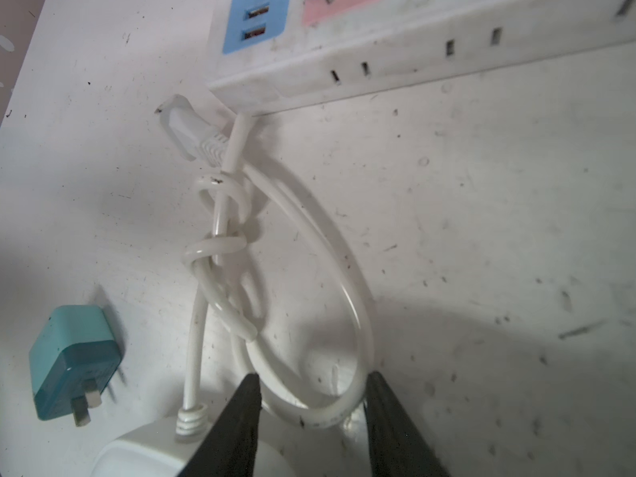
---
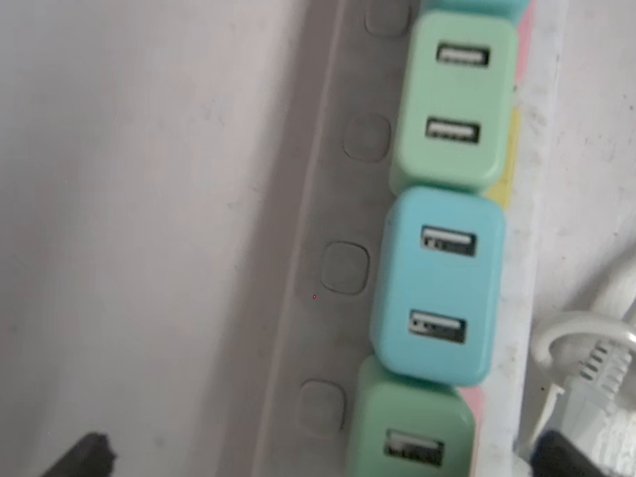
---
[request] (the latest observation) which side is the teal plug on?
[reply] Right.
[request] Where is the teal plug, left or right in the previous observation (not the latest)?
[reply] Left.
